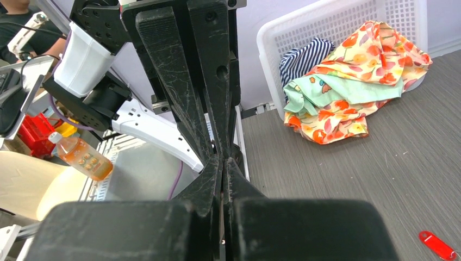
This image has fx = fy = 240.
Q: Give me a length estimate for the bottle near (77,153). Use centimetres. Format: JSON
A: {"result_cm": 20.2}
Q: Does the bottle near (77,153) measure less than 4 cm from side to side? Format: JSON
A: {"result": false}
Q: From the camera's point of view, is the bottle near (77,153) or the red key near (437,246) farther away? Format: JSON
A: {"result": "bottle"}
